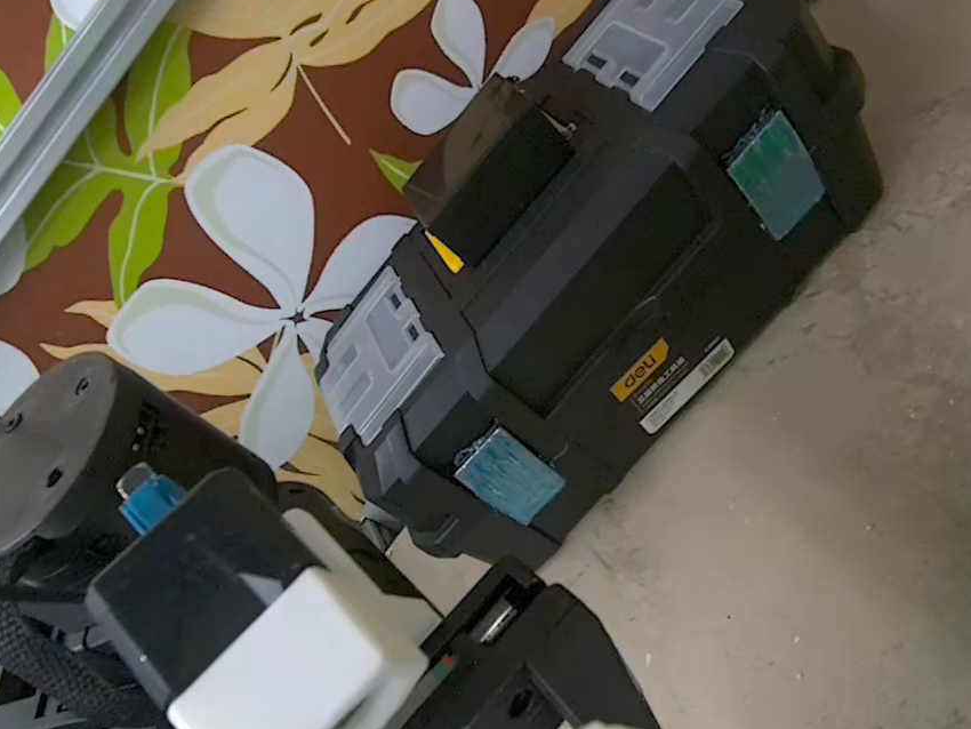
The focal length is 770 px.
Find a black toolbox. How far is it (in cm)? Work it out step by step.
Location: (631, 194)
Edges: (362, 487), (808, 9)
Span in pixels = √((808 − 362)² + (487 − 9)²) = 654 px
Physical span ≈ 38.9 cm
Distance from the camera = focal length × physical span ÷ span in pixels = 770 × 38.9 ÷ 654 = 45.8 cm
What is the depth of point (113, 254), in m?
0.555
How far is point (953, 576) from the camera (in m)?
0.429
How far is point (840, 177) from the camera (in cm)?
51.9
